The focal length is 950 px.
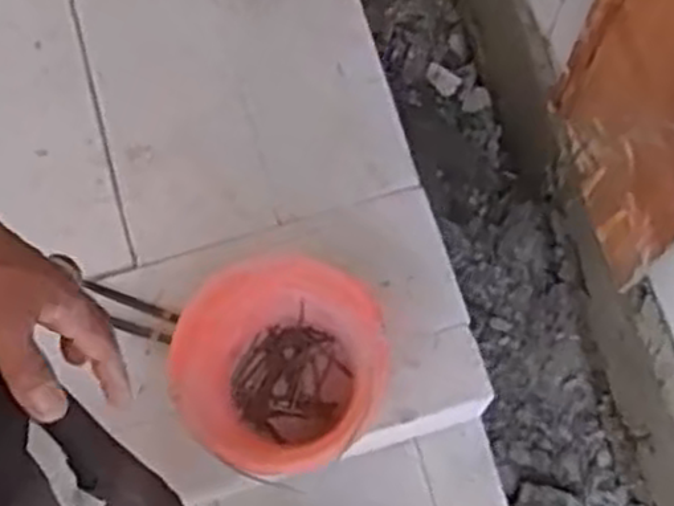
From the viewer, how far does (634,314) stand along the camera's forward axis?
1.394 meters

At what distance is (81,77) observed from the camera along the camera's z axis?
4.366 ft

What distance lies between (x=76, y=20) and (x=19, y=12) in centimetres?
7.6

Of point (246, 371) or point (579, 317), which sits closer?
point (246, 371)

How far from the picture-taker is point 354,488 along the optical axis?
1.340 meters

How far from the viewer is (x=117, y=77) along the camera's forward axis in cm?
134.0

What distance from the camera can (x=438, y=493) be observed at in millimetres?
1326

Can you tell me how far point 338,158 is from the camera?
1294 mm

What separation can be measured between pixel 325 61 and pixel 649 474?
0.890m

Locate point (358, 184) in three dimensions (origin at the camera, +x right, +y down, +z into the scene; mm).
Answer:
(28, -92, 1277)

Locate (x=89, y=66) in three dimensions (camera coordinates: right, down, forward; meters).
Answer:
(-0.346, -0.260, 1.333)

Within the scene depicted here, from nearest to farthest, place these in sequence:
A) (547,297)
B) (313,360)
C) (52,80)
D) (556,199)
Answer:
(313,360) < (52,80) < (556,199) < (547,297)

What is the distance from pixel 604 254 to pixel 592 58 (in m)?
0.291

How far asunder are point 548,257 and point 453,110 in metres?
0.382

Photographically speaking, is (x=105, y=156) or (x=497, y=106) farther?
(x=497, y=106)

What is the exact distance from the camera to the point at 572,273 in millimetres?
1694

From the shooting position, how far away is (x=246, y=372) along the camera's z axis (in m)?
1.197

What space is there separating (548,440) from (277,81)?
2.726ft

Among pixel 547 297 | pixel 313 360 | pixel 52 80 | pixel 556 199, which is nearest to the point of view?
pixel 313 360

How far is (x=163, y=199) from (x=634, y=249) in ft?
2.116

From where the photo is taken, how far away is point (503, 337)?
70.19 inches

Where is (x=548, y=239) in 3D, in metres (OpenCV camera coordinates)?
(0.385, -0.025, 1.722)

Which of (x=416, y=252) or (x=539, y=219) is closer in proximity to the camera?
(x=416, y=252)
